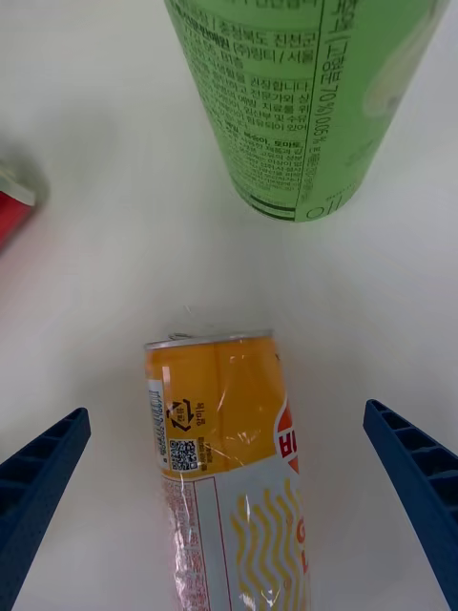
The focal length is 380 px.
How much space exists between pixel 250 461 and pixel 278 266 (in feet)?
0.289

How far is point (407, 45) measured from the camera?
0.072m

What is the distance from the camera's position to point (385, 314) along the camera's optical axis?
0.549ft

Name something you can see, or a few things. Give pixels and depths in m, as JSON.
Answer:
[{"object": "slim orange-and-pink metal can", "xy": [229, 458], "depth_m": 0.125}]

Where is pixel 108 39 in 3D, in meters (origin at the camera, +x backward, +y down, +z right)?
(-0.199, -0.143, -0.064)

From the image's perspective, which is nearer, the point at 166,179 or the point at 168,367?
the point at 168,367

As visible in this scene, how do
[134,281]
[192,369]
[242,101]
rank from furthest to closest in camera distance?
[134,281]
[192,369]
[242,101]

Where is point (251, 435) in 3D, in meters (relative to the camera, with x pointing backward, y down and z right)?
(-0.130, 0.045, 0.008)

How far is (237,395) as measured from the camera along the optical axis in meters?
0.128

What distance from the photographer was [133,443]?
18.1 centimetres

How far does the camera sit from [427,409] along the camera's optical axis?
0.162 m

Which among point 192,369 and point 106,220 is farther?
point 106,220

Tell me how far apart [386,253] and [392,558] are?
0.437 ft

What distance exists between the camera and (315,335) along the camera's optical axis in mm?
171

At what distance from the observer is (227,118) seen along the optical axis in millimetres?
100

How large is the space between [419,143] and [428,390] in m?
0.112

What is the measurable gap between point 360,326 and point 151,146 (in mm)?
136

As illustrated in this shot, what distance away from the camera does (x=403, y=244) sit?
0.168m
